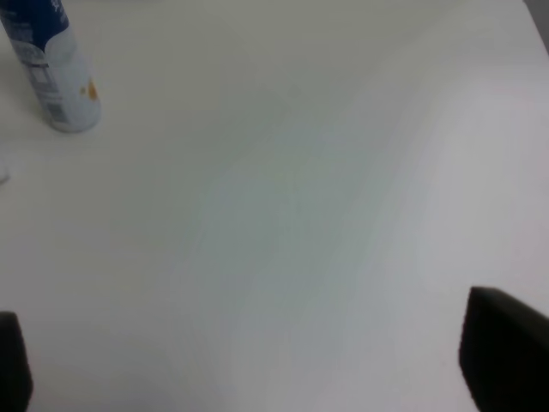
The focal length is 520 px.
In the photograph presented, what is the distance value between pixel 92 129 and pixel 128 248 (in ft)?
0.471

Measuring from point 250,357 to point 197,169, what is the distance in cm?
18.5

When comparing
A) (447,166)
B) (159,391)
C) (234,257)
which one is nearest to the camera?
(159,391)

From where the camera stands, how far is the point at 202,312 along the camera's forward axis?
406 mm

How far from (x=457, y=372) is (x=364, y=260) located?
0.361 feet

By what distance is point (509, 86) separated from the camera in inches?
22.16

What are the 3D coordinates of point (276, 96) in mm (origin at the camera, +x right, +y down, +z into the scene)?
(-3, -125, 544)

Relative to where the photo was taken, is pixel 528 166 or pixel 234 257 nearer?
pixel 234 257

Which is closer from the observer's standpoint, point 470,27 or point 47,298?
point 47,298

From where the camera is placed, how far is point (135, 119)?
0.519m

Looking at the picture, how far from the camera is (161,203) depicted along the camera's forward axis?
1.519 ft

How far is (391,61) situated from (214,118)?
208 mm

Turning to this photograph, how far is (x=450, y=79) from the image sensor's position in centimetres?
56.6

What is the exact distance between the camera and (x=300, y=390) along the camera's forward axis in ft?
1.232

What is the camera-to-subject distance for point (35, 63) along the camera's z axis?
435 mm

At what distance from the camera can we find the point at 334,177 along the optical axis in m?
0.486

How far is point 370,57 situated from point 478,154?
0.545ft

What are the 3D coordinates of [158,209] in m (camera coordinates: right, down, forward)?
(-0.106, -0.007, 0.460)

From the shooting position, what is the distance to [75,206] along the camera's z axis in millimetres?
459

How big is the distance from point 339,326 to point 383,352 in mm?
37

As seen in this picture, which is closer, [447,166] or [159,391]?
[159,391]

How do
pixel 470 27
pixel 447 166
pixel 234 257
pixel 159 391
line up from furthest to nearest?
1. pixel 470 27
2. pixel 447 166
3. pixel 234 257
4. pixel 159 391

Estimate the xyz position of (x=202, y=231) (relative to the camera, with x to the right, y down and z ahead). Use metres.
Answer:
(-0.066, 0.012, 0.448)
